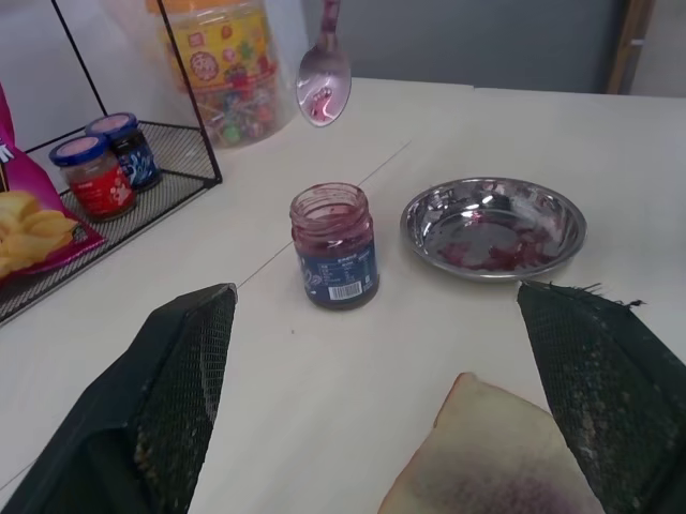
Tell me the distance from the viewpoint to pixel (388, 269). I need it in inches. ~13.9in
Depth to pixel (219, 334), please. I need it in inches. ~3.4in
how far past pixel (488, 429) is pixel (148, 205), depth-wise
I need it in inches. ~11.4in
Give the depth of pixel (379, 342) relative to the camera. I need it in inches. ~11.6in
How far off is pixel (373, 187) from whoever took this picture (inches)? ~18.3in
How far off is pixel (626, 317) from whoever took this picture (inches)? ~2.8in
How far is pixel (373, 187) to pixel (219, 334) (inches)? ~15.4in
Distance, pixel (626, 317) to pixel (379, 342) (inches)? ~9.0in
